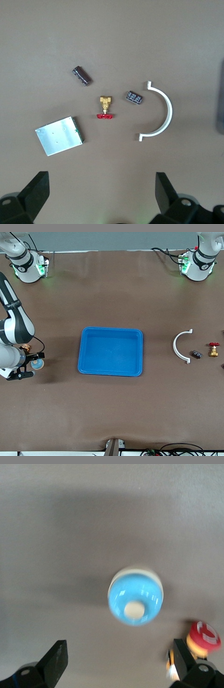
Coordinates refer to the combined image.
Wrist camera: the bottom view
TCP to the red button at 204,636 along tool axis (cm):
3.9
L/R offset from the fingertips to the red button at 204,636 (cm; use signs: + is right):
+9.4
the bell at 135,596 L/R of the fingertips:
right
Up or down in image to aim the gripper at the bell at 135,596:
up
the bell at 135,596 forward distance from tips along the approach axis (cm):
1.8
